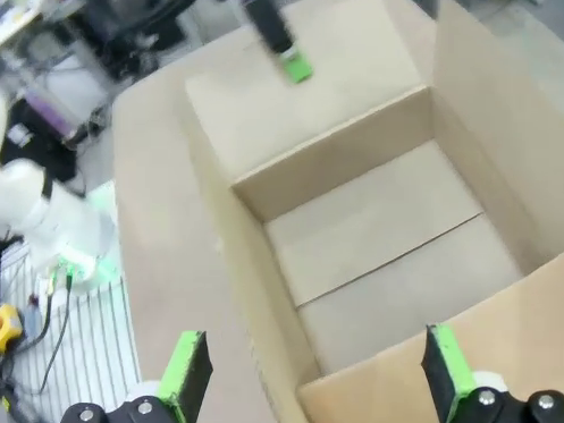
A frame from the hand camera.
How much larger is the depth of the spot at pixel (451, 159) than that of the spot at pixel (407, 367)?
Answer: 8.4 inches
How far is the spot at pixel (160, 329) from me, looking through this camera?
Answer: 20.0 inches
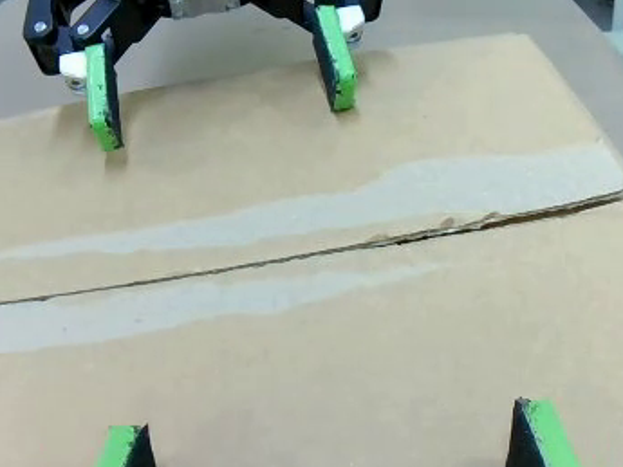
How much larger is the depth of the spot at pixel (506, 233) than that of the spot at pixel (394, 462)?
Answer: 2.3 inches
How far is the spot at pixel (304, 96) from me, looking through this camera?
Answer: 10.5 inches
